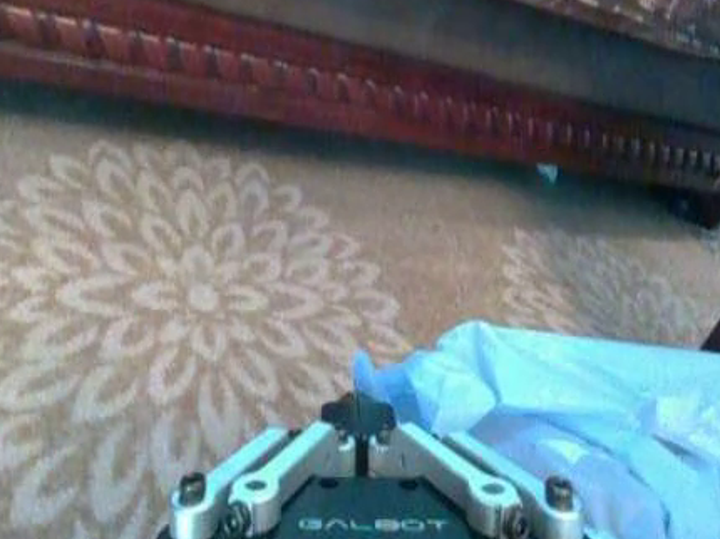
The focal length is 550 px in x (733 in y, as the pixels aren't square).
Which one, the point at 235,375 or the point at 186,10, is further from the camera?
the point at 186,10

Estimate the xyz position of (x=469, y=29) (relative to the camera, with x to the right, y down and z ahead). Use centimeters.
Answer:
(13.9, -23.0, 69.3)

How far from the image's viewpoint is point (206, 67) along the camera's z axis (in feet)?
1.896

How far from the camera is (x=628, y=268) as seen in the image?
0.936m

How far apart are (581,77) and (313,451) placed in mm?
787

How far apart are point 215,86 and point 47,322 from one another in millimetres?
256

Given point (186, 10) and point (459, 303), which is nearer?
point (186, 10)

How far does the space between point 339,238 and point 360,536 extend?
1.839ft

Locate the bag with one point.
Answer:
(622, 449)

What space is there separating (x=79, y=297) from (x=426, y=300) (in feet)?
1.252

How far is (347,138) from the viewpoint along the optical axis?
84.5 cm

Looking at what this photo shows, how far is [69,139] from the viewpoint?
60.6 centimetres

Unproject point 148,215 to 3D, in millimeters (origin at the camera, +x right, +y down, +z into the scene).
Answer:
(-229, -44, 577)

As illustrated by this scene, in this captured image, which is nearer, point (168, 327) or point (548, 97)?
point (168, 327)

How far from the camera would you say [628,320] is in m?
0.820

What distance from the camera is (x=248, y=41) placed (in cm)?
58.4

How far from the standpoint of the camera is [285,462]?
14.5 cm

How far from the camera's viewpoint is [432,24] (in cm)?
66.8
